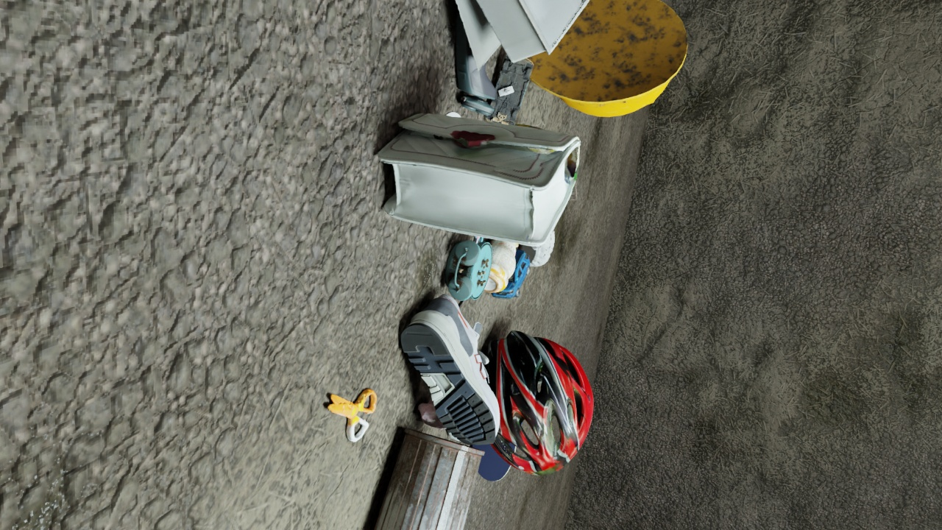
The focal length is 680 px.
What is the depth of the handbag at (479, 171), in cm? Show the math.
Opposite edges: (377, 156), (573, 191)
True size parallel to the image plane ≈ 22.2 cm
Apparent size = √((573 − 377)² + (191 − 156)²) = 199 px
Distance from the camera = focal length × true size ÷ apparent size = 680 × 22.2 ÷ 199 = 75.9 cm
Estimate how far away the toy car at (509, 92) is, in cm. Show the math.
Opposite edges: (503, 52), (488, 119)
True size parallel to the image plane ≈ 10.3 cm
Apparent size = √((503 − 488)² + (119 − 52)²) = 69 px
Distance from the camera = focal length × true size ÷ apparent size = 680 × 10.3 ÷ 69 = 101.5 cm
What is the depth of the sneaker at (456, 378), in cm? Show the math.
Opposite edges: (424, 306), (494, 442)
True size parallel to the image plane ≈ 21.9 cm
Apparent size = √((494 − 424)² + (442 − 306)²) = 153 px
Distance from the camera = focal length × true size ÷ apparent size = 680 × 21.9 ÷ 153 = 97.3 cm
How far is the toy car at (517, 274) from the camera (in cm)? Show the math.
Opposite edges: (525, 252), (499, 298)
True size parallel to the image plane ≈ 9.8 cm
Apparent size = √((525 − 499)² + (298 − 252)²) = 53 px
Distance from the camera = focal length × true size ÷ apparent size = 680 × 9.8 ÷ 53 = 125.7 cm
